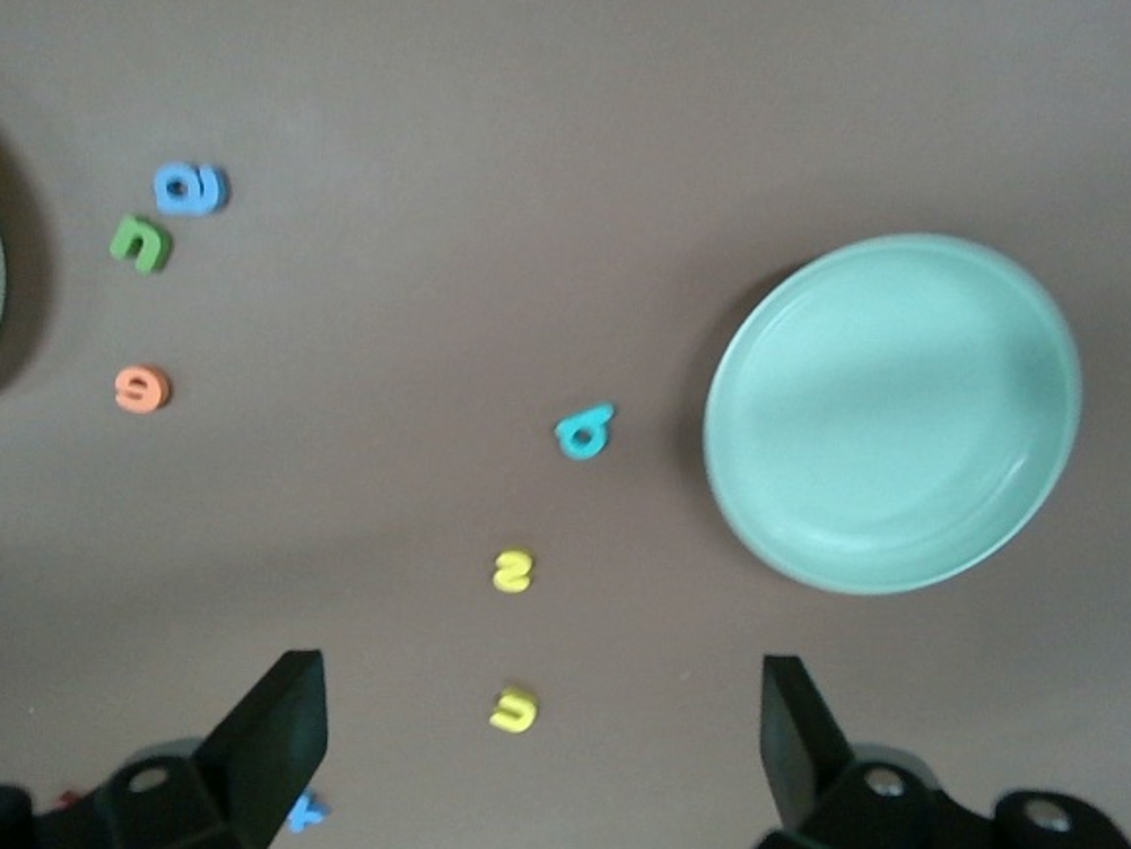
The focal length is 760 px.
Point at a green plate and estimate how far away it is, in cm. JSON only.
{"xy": [894, 404], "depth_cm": 42.2}
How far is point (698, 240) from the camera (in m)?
0.401
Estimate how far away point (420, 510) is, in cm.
44.2
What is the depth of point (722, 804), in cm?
50.0
